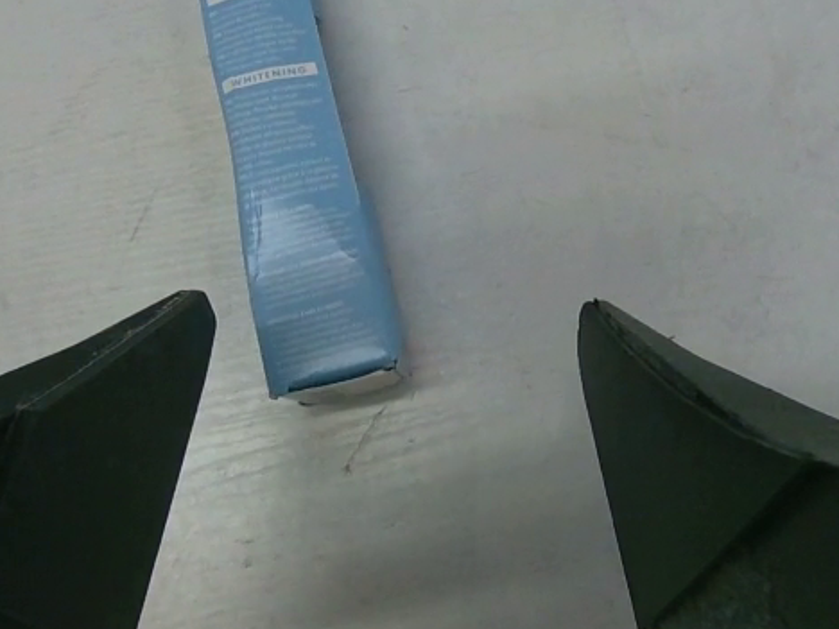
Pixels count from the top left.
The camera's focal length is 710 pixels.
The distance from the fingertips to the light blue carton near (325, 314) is 1.2 inches.
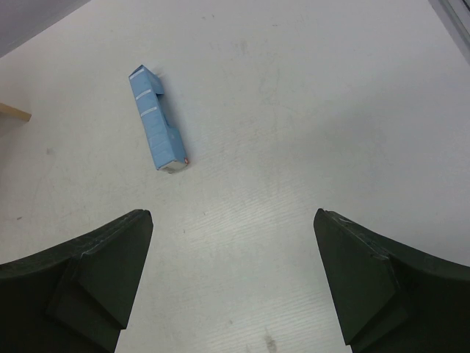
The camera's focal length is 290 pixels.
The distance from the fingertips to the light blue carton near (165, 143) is 10.5 inches.
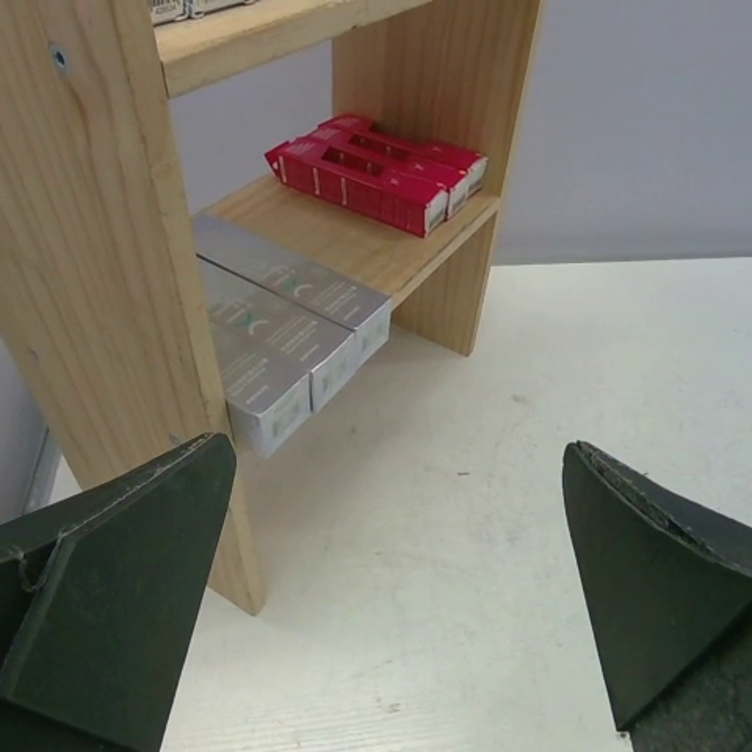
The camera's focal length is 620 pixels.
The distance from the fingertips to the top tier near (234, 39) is 7.1 inches.
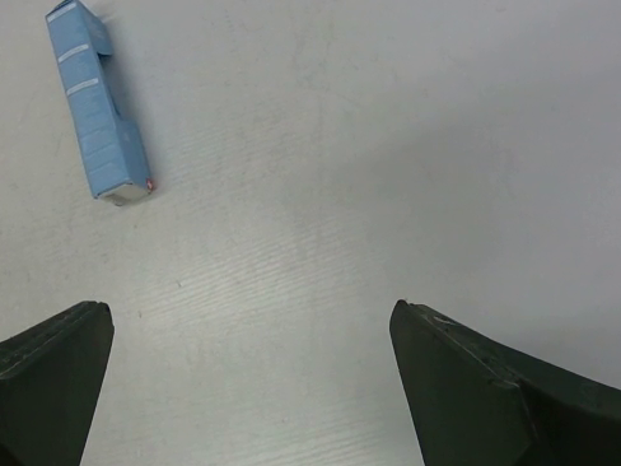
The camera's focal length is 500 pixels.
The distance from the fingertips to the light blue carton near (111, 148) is 9.8 inches.
